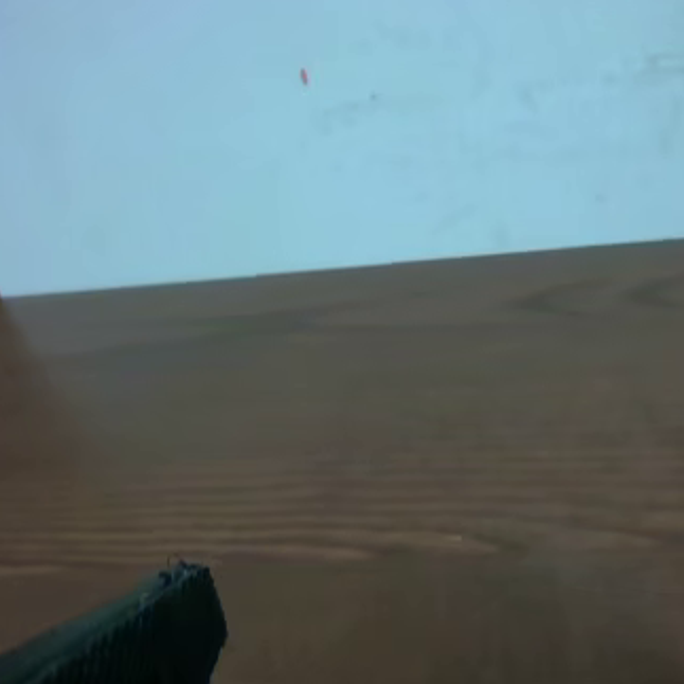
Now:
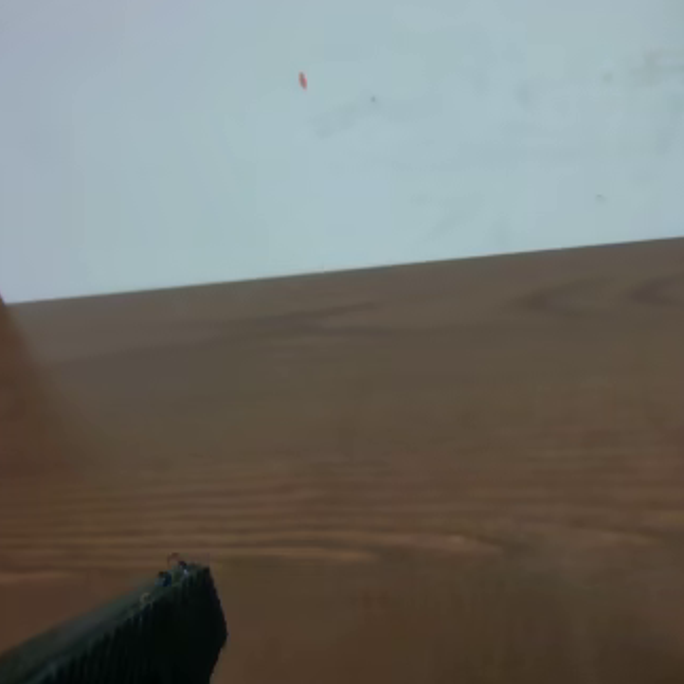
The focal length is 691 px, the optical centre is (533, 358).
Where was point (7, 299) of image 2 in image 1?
[3, 293]
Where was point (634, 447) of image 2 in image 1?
[632, 448]
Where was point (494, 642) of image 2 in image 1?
[490, 642]
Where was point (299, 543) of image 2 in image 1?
[296, 540]
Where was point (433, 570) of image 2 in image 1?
[429, 569]
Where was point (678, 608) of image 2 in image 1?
[675, 610]
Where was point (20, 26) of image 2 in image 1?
[20, 19]
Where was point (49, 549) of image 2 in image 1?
[44, 544]
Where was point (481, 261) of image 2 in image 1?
[480, 261]
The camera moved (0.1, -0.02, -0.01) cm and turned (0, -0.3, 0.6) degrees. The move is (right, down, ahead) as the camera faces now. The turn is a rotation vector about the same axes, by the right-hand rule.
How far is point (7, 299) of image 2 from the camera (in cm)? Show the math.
In image 1: (3, 293)
Lens distortion: too large to triangulate
Depth ≈ 66.1 cm
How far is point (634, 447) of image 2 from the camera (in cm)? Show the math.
In image 1: (632, 448)
Lens distortion: small
Without the rotation = (632, 448) rotated by (0, 0.3, -0.6) degrees = (637, 447)
Disparity in x = 637 − 634 = 3 px, too small to triangulate
Depth ≈ 37.7 cm
